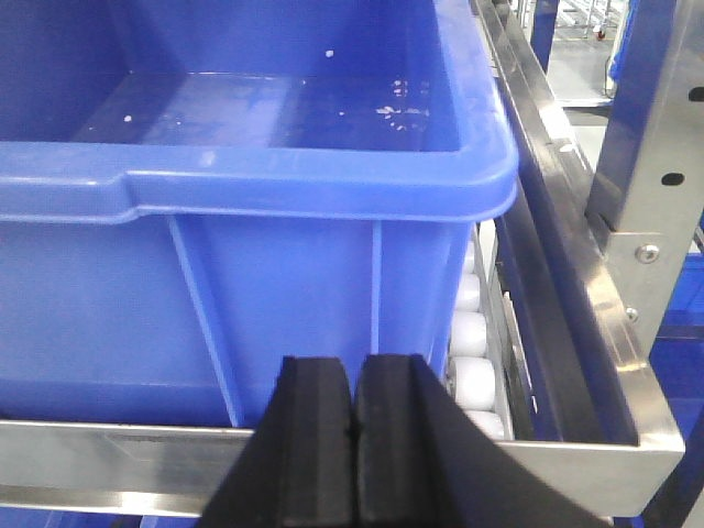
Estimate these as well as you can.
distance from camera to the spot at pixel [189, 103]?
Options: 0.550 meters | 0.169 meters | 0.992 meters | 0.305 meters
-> 0.550 meters
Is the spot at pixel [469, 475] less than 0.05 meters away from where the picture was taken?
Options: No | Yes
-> No
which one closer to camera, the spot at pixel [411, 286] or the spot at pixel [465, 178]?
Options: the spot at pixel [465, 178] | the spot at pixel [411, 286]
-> the spot at pixel [465, 178]
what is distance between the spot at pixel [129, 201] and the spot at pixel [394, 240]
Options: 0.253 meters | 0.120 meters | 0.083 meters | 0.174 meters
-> 0.083 meters
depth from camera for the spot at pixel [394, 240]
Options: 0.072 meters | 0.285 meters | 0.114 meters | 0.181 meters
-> 0.181 meters
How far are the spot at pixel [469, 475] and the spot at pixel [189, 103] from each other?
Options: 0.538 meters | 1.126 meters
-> 0.538 meters
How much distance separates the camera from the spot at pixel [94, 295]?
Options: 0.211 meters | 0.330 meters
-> 0.211 meters
